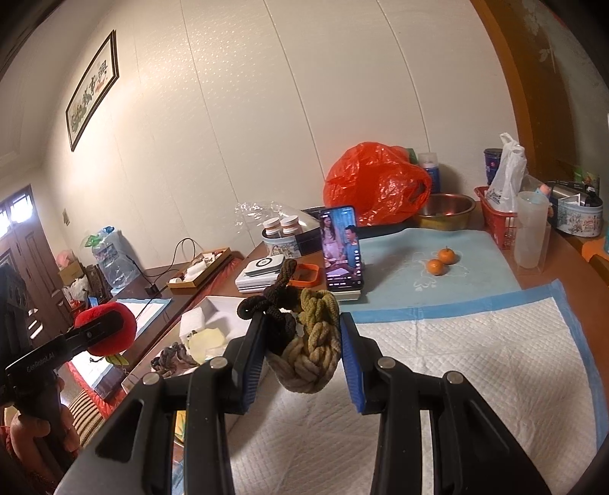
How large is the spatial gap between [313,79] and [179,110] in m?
0.635

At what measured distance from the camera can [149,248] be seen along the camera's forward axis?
1338 mm

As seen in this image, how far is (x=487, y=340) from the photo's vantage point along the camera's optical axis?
243 mm

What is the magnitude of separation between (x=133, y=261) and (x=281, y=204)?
135.3 centimetres

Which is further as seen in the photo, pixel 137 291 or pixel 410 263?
pixel 137 291

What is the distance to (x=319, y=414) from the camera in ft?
0.810

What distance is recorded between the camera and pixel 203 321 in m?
0.425

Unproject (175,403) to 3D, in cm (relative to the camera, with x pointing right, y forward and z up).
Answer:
(-4.4, 6.0, -5.1)

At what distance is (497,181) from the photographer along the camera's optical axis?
419mm

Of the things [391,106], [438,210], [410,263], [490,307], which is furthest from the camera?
[391,106]

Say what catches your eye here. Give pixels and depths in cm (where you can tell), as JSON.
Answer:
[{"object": "clear cup", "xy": [531, 228]}, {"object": "knotted rope toy", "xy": [314, 339]}, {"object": "metal bowl", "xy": [445, 209]}, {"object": "propped phone", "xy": [342, 247], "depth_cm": 44.3}, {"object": "orange plastic bag", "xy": [377, 182], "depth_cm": 55.7}, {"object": "red basket", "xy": [498, 224], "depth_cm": 37.6}]

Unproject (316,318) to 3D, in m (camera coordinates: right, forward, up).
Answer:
(0.007, 0.113, -0.030)

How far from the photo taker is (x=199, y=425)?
47 millimetres

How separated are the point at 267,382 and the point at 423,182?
0.533m

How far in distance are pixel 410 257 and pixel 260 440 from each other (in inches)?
18.37

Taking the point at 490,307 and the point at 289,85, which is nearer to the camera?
the point at 490,307

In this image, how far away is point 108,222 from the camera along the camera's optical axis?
1.381m

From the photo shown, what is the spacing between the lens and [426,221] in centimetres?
51.1
